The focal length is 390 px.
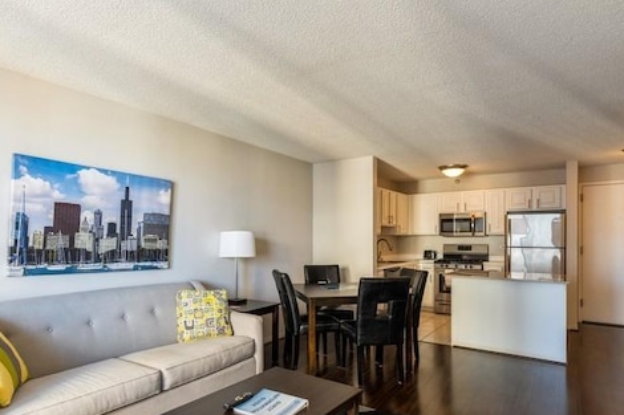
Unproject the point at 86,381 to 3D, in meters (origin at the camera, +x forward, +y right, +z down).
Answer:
(2.07, -1.27, 0.98)

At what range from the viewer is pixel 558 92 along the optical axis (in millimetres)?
3039

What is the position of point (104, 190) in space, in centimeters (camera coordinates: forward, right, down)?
(300, -163, -13)

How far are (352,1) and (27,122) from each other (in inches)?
90.4

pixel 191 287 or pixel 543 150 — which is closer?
pixel 191 287

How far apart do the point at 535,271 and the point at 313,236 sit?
3340 mm

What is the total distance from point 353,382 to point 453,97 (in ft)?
8.14

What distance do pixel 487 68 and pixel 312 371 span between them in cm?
275

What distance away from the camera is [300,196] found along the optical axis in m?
5.37

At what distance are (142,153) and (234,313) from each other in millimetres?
1602

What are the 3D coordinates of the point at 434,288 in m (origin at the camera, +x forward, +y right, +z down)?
(6.45, 2.04, 1.37)

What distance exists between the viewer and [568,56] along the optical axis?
8.13ft

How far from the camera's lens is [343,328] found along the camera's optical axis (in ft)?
11.7

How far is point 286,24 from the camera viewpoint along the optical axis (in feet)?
6.84

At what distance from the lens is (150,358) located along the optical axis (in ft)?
8.08

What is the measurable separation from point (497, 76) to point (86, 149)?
9.90 ft

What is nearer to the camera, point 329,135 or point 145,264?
point 145,264

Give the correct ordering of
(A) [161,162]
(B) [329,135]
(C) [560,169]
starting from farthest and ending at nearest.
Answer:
1. (C) [560,169]
2. (B) [329,135]
3. (A) [161,162]

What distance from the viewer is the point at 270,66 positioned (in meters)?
2.57

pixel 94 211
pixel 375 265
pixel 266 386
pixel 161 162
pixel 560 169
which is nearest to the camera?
pixel 266 386

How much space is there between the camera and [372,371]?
3.56 m

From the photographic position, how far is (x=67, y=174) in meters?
2.78
